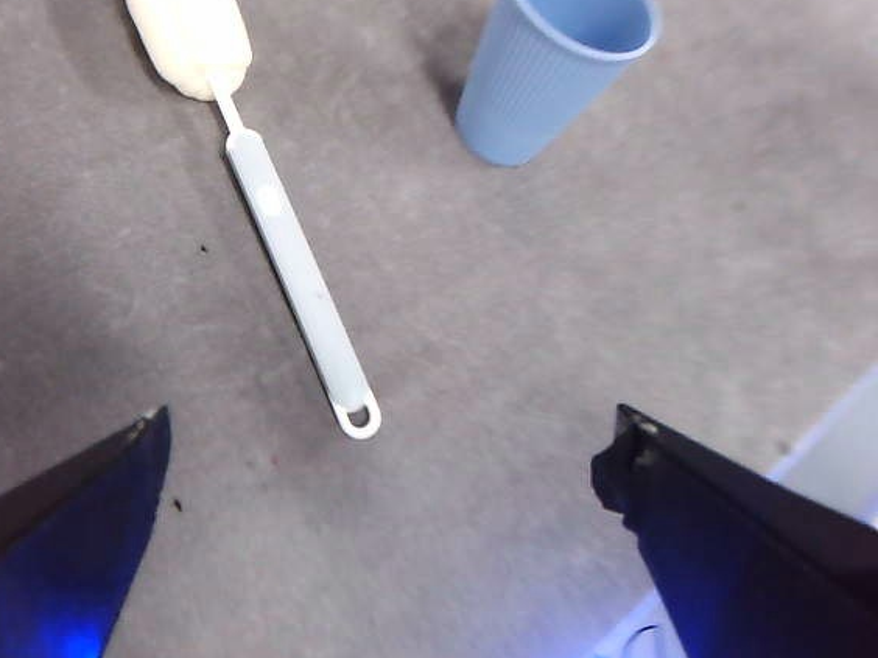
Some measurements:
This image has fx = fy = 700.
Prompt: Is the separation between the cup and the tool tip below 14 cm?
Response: No

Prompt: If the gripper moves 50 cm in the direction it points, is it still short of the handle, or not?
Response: No

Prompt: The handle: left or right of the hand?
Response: Left

